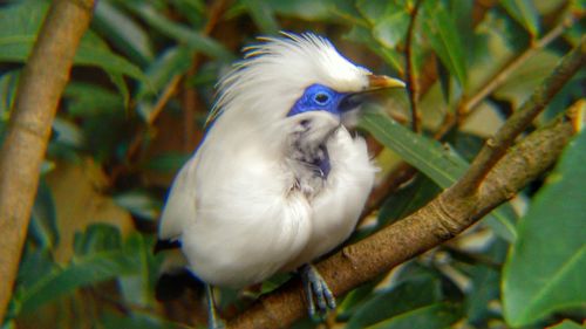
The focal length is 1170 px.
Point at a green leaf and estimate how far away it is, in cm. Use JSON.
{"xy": [429, 160], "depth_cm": 63.1}
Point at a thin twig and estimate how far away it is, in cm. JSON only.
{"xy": [512, 68], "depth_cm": 79.4}
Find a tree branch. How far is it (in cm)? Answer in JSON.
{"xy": [443, 206], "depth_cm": 56.8}
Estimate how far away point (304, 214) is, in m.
0.602
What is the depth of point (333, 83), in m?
0.614
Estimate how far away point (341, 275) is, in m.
0.608
